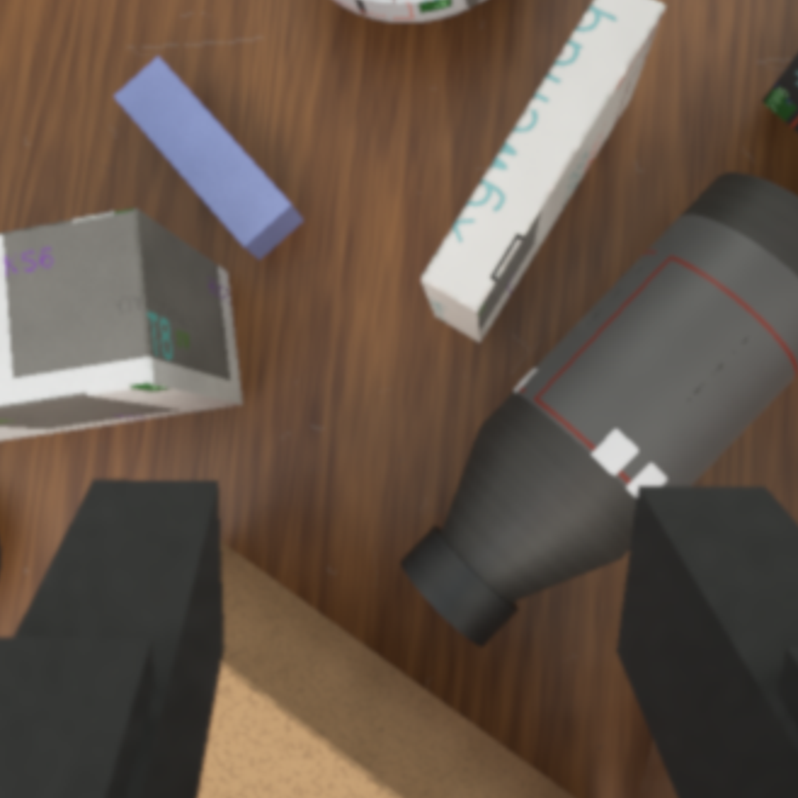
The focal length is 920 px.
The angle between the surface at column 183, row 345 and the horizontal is 90°.
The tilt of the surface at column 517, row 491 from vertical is 61°.
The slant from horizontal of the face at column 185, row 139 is 0°.
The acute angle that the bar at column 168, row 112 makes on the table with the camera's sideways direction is 49°.
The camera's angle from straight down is 7°.
